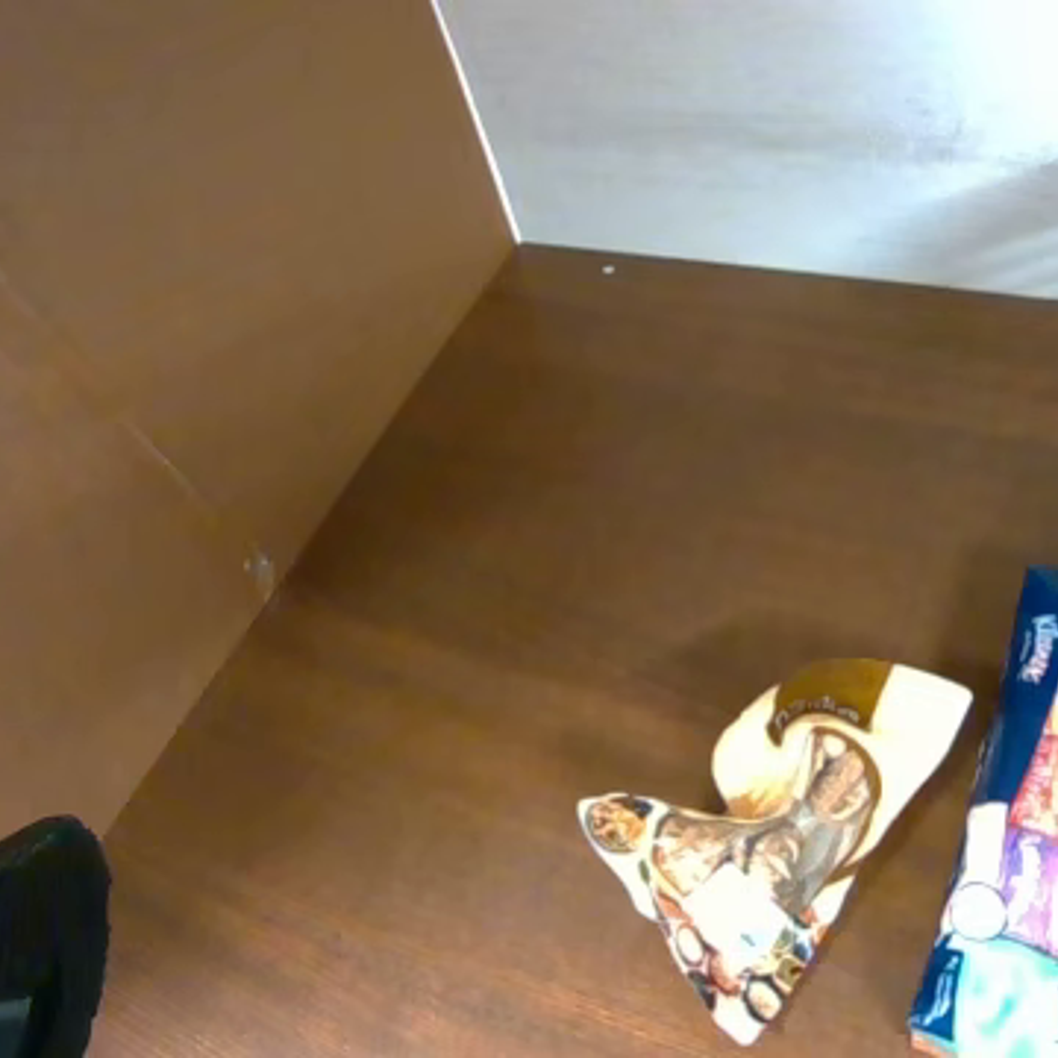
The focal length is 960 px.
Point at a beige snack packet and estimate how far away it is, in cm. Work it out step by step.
Location: (830, 750)
Edge pixels: (659, 926), (962, 713)
Size in the image = sqrt((962 - 659)^2 + (926 - 713)^2) = 370 px
True size ≈ 19.7 cm
Distance = focal length * true size / size in the image = 960 * 19.7 / 370 = 51.1 cm
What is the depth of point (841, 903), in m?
0.511
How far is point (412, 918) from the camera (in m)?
0.553
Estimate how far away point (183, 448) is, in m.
0.621
